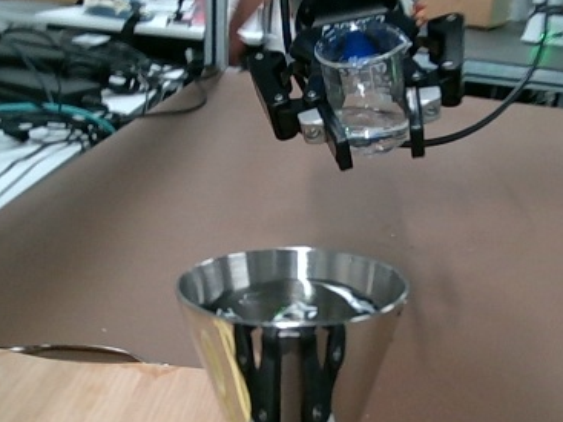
1. Which of pixel x=42, y=258 and the jigger at pixel x=292, y=344 is at the front, depth-wise?
[A] pixel x=42, y=258
[B] the jigger at pixel x=292, y=344
B
2. What's the distance to pixel x=54, y=207 from the camera position?
[A] 60.4 cm
[B] 38.4 cm
A
3. Of the cup at pixel x=364, y=83 and pixel x=534, y=324, which is a longer way from the camera?
[A] pixel x=534, y=324
[B] the cup at pixel x=364, y=83
A
4. Is pixel x=244, y=187 in excess of 50 cm from the lens?
[A] No
[B] Yes
B
5. quick check: pixel x=32, y=86 or pixel x=459, y=177 closer to cam?
[A] pixel x=32, y=86
[B] pixel x=459, y=177
B
